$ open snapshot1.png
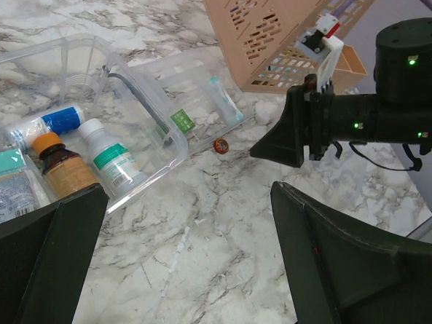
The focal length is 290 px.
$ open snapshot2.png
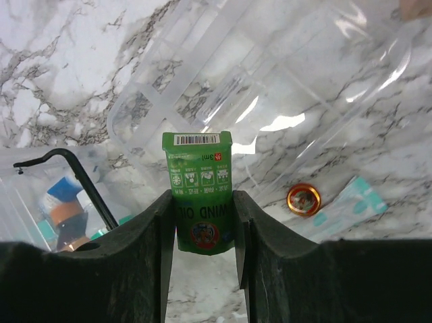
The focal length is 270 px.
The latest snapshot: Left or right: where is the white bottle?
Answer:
left
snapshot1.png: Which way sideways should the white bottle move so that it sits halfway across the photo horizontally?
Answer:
right
